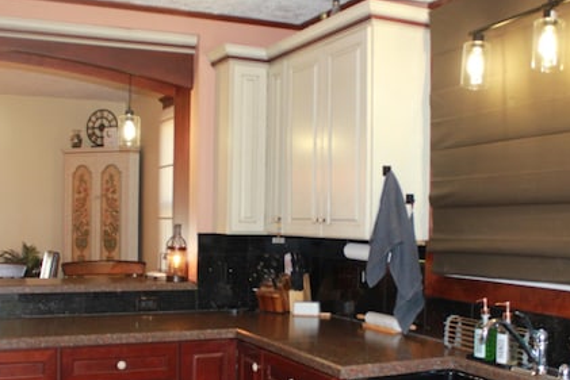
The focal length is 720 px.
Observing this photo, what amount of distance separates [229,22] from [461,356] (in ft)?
7.61

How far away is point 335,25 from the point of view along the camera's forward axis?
3295mm

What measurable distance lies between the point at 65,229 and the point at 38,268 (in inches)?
19.4

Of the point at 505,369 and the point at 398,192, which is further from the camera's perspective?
the point at 398,192

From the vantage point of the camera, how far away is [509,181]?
2681 millimetres

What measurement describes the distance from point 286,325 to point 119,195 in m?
4.04

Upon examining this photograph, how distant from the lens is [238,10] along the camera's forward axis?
3991 mm

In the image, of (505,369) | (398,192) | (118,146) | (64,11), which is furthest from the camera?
(118,146)

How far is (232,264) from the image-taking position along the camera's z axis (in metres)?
4.06

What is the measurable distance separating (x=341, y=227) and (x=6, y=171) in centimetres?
534

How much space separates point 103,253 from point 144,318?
3707 mm

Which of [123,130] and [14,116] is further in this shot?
[14,116]

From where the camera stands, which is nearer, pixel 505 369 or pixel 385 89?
pixel 505 369

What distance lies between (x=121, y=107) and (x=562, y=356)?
619 centimetres

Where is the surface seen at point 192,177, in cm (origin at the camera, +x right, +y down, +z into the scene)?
(-52, -7, 409)

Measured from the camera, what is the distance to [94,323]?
3420mm

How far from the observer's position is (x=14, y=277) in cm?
405

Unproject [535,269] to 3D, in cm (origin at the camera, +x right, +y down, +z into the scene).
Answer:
(89, 29, 259)

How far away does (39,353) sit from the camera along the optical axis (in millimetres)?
3010

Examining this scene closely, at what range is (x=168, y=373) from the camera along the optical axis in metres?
3.24

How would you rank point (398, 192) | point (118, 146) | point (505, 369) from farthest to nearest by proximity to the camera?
point (118, 146) → point (398, 192) → point (505, 369)

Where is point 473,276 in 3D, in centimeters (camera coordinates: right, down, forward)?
(75, 35, 288)

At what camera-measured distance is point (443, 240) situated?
9.94 ft
